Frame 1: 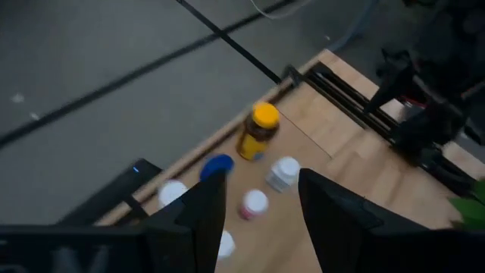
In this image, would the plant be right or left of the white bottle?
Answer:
right
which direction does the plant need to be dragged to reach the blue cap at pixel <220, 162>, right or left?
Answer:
left
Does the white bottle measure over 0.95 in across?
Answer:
Yes
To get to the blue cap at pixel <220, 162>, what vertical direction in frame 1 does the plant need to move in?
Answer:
up
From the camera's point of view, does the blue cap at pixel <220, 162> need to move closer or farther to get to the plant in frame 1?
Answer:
closer
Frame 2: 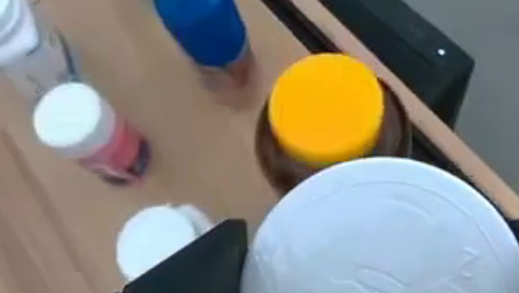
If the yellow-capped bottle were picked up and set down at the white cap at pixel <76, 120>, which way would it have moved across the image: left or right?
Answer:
left
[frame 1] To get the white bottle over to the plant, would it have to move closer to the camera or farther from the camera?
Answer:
closer
